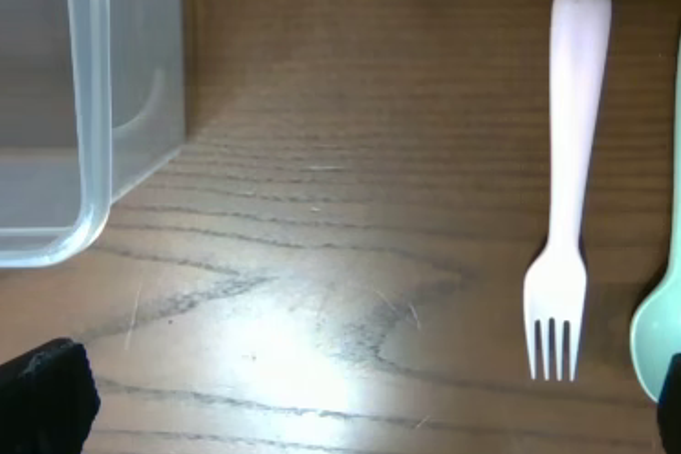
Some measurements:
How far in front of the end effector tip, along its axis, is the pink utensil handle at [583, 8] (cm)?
about 15.6 centimeters
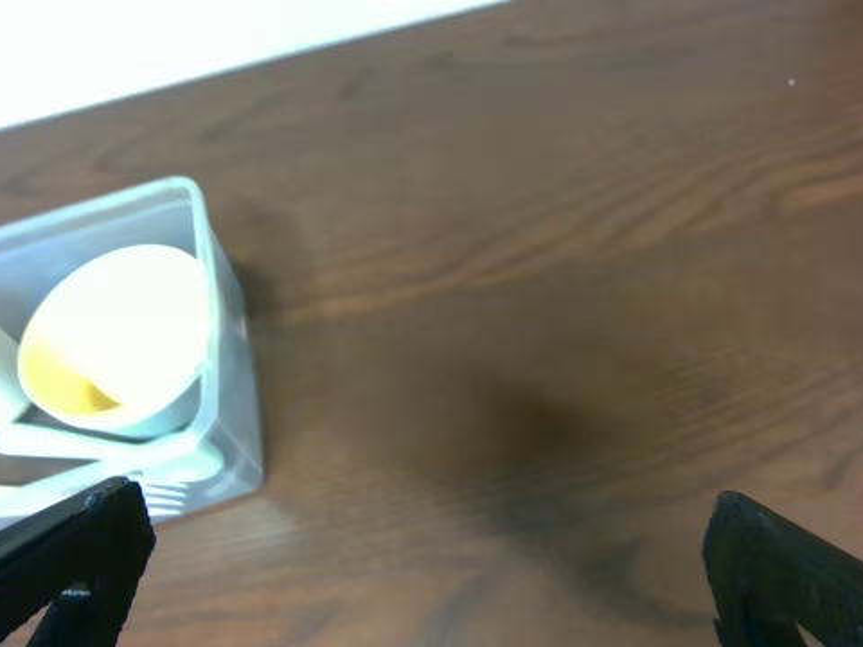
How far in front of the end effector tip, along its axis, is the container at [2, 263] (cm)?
about 27.1 centimeters
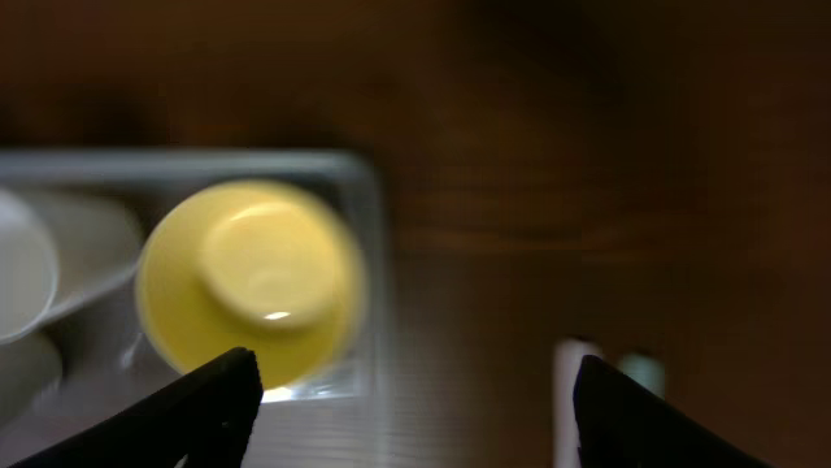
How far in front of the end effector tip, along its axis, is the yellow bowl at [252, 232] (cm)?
about 17.0 centimeters
